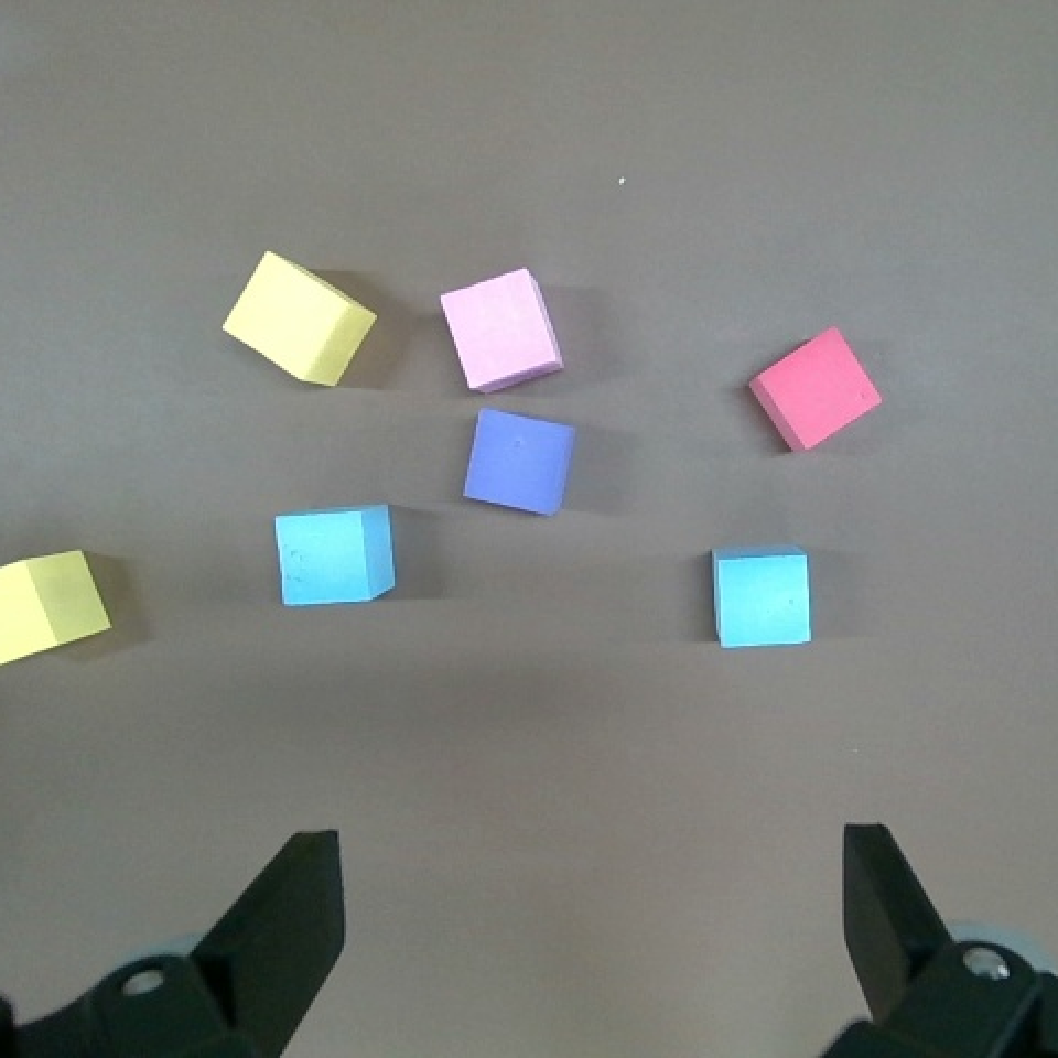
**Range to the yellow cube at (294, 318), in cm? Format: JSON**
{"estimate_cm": 55.2}

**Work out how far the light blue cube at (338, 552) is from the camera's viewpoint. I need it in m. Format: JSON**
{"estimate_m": 0.567}

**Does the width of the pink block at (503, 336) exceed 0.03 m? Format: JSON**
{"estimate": true}

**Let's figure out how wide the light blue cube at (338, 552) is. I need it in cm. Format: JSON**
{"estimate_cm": 7.2}

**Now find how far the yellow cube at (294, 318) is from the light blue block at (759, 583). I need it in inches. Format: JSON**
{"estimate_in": 13.8}

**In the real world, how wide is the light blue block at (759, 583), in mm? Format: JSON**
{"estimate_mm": 61}

